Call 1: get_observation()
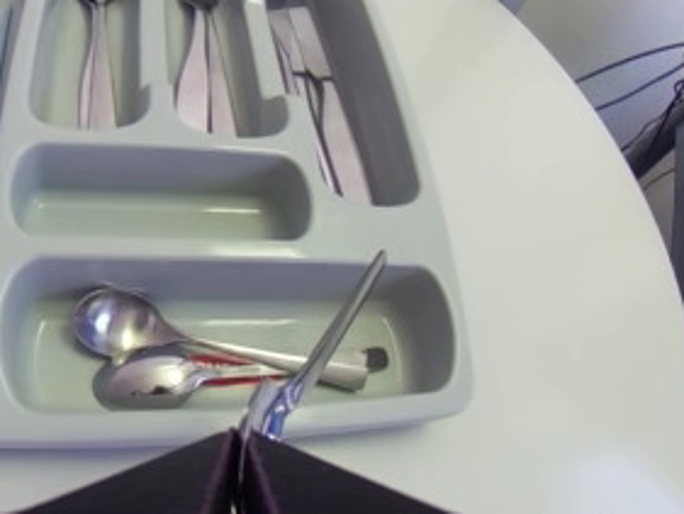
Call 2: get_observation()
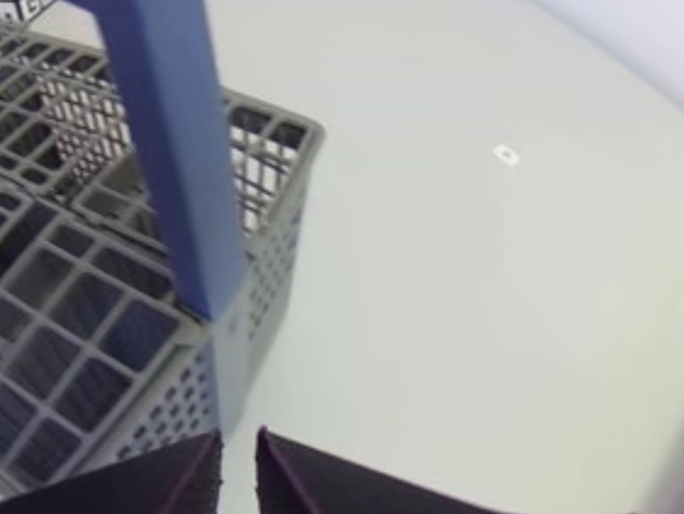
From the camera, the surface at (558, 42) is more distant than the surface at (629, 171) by 10.4cm.
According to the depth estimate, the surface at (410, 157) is 36.0cm from the camera.
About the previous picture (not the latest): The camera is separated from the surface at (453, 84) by 41.4cm.
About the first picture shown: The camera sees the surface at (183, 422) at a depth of 18.7cm.
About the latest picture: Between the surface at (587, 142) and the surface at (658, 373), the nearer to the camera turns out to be the surface at (658, 373).
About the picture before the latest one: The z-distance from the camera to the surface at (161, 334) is 21.5cm.
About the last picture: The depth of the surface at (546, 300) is 30.9cm.
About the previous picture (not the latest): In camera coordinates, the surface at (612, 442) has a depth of 31.1cm.
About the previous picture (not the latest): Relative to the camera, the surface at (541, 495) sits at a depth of 27.0cm.
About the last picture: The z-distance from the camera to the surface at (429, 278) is 30.4cm.
